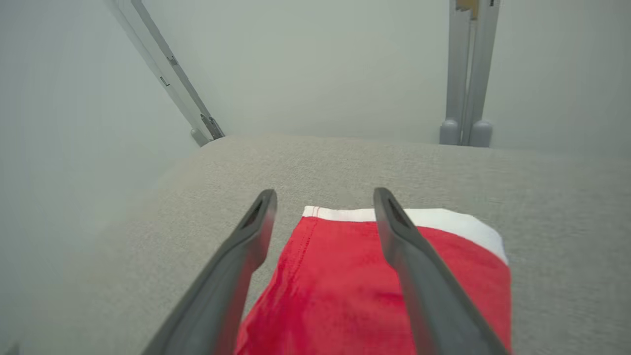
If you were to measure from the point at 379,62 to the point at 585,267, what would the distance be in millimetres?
516

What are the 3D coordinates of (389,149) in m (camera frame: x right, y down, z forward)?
(0.108, -0.040, 0.358)

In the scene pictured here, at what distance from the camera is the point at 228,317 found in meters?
0.062

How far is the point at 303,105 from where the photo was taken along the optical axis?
2.549ft

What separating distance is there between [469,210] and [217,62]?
2.952 feet

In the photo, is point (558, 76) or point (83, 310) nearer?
point (83, 310)

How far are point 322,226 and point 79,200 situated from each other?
0.922m

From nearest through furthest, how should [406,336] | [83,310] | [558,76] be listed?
[406,336] < [83,310] < [558,76]

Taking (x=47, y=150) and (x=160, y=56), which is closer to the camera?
(x=47, y=150)

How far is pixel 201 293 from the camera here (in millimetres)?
62

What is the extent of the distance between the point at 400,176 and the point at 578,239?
6.39 inches

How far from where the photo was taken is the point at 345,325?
0.149 m

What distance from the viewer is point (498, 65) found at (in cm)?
45.0

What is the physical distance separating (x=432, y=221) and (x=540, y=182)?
16.5 centimetres

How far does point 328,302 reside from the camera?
163 millimetres

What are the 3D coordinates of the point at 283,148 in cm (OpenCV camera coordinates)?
(-5.7, -5.1, 44.3)

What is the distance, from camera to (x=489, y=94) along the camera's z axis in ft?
1.615

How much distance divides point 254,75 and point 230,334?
844 mm

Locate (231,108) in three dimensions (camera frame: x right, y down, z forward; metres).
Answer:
(-0.341, -0.277, 0.997)

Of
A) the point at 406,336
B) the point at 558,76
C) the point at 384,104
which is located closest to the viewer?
the point at 406,336

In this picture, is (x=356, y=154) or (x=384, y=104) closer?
(x=356, y=154)

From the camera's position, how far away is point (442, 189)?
0.863ft

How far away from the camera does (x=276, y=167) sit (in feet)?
1.273
